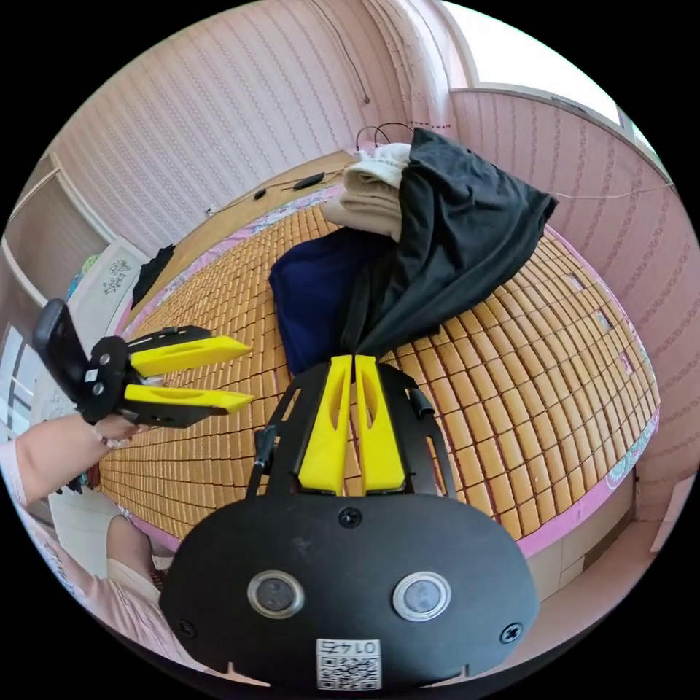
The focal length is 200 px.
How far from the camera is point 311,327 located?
263mm

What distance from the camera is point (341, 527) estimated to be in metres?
0.042

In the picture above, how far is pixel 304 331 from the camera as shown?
0.264 meters

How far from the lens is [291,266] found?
0.307 m

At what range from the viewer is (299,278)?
292mm

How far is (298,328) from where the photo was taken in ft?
0.878

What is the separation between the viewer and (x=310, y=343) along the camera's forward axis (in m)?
0.257
